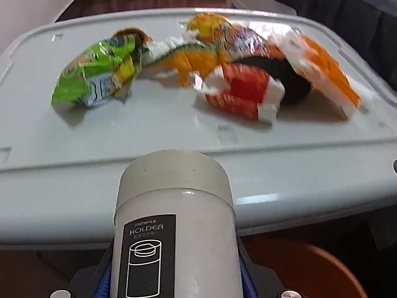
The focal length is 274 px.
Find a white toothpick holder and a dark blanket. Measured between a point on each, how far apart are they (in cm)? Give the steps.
White toothpick holder: pixel (175, 269), depth ≈ 7.6 cm
Dark blanket: pixel (375, 3), depth ≈ 32.2 cm
Offset across the image ≈ 51.1 cm
Depth offset = 32.2 − 7.6 = 24.6 cm
Distance = √(offset across the image² + depth offset²) = √(51.1² + 24.6²) = 56.7 cm
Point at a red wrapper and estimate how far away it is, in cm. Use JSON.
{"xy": [242, 92], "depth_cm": 25.5}
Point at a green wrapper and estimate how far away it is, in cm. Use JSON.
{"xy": [95, 74], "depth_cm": 25.5}
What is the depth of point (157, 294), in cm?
7.1
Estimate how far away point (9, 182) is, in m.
0.215
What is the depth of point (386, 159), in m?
0.241
